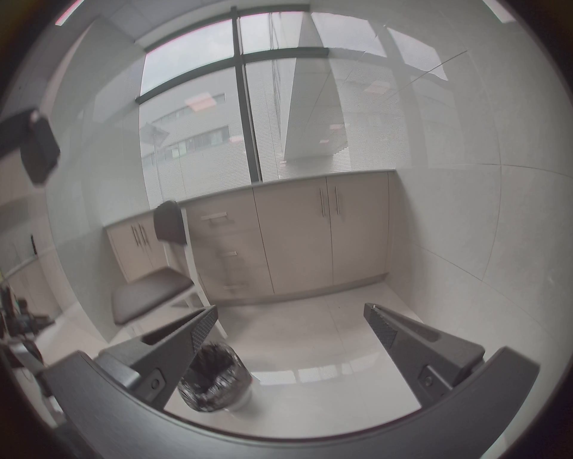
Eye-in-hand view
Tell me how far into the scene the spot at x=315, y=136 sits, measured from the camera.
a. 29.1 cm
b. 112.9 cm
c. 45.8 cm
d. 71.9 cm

b. 112.9 cm

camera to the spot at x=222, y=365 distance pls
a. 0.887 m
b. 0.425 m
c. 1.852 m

b. 0.425 m

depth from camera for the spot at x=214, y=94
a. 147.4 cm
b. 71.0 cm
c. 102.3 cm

c. 102.3 cm

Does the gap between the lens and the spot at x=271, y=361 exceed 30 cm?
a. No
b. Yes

b. Yes

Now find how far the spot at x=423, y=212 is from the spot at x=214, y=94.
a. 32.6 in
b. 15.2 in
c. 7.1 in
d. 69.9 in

d. 69.9 in

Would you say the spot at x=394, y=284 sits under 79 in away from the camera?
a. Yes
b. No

a. Yes

